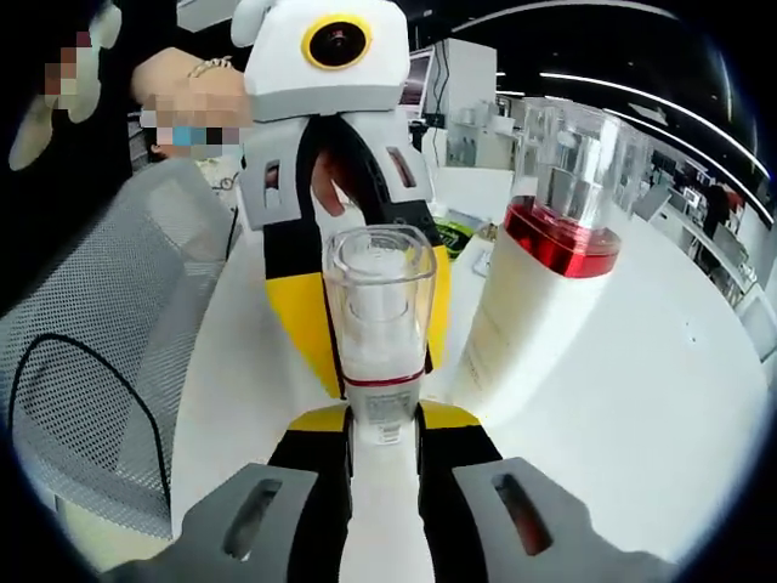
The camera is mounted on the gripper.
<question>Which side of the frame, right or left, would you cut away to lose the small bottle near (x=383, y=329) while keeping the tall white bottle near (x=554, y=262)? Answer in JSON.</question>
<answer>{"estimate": "left"}</answer>
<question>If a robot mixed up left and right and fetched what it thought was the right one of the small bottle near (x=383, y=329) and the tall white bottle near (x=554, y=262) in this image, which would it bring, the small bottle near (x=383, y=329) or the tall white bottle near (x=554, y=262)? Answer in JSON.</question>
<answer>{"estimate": "the small bottle"}</answer>
